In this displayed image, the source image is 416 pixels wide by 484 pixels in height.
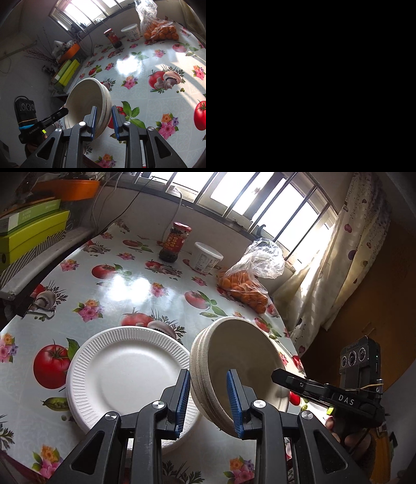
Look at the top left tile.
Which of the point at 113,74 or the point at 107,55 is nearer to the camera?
the point at 113,74

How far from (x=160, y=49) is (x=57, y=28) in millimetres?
932

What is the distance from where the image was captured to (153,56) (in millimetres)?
238

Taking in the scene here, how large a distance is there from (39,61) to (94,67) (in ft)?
3.38

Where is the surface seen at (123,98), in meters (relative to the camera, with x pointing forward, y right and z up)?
(0.233, 0.062, -0.032)

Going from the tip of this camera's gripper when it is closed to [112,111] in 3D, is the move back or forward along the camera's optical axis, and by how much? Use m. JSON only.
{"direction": "back", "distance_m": 0.021}

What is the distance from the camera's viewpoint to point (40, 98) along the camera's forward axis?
2.909 ft

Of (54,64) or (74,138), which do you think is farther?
(54,64)

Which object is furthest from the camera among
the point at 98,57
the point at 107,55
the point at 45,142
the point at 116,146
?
the point at 98,57

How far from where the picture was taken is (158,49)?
23.7 centimetres

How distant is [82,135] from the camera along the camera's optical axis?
0.221 ft

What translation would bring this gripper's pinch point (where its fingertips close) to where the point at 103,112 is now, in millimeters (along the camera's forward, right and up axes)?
(-22, 0, 2)

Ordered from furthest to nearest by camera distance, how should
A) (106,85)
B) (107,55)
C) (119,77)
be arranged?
(107,55) → (106,85) → (119,77)

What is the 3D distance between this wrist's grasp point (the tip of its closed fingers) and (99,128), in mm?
33

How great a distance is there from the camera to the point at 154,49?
9.98 inches

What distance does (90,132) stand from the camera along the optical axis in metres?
0.07

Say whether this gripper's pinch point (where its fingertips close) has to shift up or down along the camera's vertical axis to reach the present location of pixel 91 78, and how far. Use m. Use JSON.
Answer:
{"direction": "up", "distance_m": 0.056}

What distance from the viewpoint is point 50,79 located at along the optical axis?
1039 mm

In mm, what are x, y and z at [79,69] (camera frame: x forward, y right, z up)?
(722, -221, 175)

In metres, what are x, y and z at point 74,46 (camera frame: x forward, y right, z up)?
(0.678, -0.278, 0.408)

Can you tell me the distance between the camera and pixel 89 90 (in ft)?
0.60

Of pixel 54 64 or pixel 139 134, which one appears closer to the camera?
pixel 139 134

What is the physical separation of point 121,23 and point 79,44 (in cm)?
46.7

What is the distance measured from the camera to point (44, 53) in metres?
0.79

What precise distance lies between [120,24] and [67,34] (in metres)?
0.56

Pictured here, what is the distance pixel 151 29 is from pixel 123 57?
0.716ft

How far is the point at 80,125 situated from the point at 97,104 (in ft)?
0.34
